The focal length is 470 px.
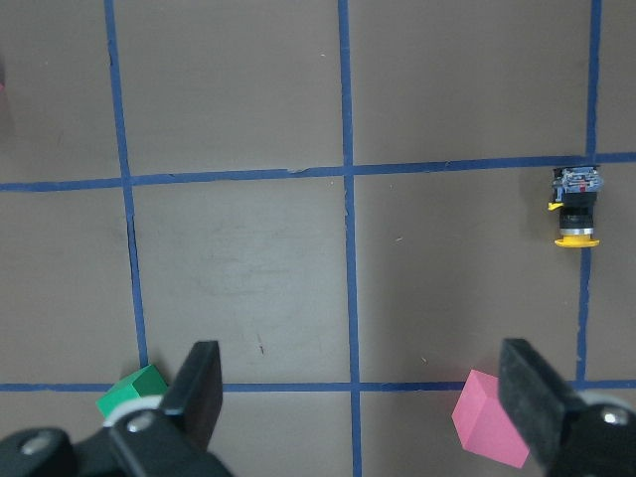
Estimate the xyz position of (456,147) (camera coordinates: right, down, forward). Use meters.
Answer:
(0.131, -0.090, 0.466)

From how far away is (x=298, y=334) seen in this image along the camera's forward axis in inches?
20.06

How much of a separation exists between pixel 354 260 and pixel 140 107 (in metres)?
0.275

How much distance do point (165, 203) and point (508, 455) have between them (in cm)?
43.0

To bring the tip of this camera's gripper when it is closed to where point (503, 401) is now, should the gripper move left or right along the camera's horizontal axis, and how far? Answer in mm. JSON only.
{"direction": "right", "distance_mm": 43}

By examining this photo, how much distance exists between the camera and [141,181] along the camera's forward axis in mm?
496

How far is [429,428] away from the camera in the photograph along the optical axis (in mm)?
515

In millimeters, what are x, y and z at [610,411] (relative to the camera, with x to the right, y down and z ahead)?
(60, 37, 98)

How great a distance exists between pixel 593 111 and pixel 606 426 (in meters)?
0.441

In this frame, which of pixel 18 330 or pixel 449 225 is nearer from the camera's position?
pixel 449 225

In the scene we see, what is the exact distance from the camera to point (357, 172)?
0.477 metres

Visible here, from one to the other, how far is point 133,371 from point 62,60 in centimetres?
34.6

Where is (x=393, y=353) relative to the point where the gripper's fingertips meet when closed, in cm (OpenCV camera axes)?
(6.1, 8.8, 34.5)

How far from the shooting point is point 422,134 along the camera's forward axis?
0.466 metres

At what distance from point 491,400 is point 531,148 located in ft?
0.817

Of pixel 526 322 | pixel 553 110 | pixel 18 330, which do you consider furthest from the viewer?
pixel 18 330

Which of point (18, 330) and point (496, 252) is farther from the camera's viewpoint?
point (18, 330)

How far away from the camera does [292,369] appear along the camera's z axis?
0.517m

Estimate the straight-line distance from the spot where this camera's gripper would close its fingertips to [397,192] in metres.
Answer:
0.335

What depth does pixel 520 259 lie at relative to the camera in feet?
1.571

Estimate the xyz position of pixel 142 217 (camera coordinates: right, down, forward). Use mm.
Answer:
(-198, -22, 502)

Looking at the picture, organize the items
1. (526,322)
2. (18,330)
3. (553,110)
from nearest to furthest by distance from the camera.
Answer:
(553,110) → (526,322) → (18,330)

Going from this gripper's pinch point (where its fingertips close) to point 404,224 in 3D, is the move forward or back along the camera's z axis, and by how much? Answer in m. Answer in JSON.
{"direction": "forward", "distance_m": 0.323}

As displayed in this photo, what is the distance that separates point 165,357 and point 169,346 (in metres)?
0.014

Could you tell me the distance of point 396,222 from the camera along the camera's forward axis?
48.2 centimetres

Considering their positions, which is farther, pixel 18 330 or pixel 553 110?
pixel 18 330

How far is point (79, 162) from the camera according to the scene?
0.498 m
